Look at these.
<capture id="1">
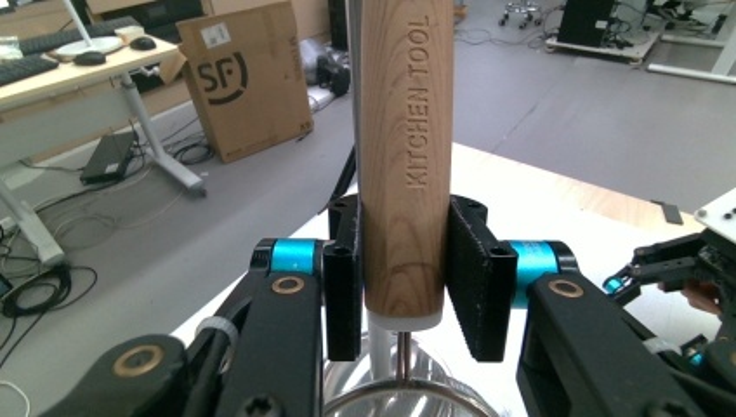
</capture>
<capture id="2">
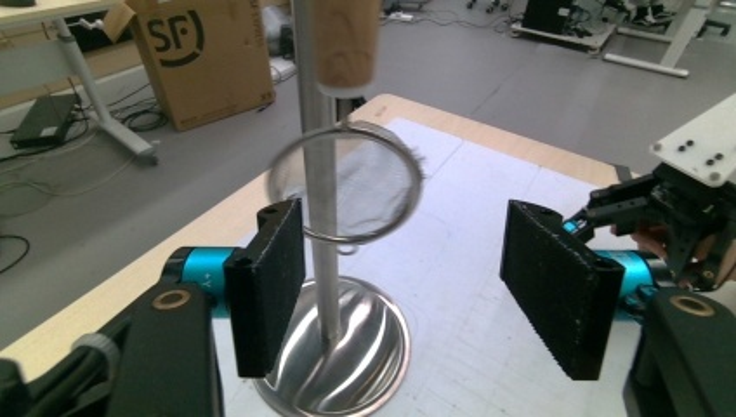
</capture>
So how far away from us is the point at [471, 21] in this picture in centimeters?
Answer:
326.4 centimetres
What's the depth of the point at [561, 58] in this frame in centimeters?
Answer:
270.7 centimetres
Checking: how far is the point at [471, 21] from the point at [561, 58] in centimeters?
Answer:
92.3 centimetres
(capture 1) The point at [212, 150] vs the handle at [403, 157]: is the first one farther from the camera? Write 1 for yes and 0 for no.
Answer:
1
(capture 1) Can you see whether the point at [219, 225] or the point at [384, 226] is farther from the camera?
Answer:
the point at [219, 225]
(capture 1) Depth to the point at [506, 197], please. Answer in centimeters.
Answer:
60.6 centimetres
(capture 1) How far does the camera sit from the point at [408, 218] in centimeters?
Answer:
8.4 centimetres
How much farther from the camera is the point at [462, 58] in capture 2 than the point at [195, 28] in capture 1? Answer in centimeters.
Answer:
114.5 centimetres
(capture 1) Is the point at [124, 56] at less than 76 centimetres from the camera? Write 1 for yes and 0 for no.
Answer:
0
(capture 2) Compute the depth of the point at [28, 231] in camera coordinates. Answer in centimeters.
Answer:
126.4 centimetres
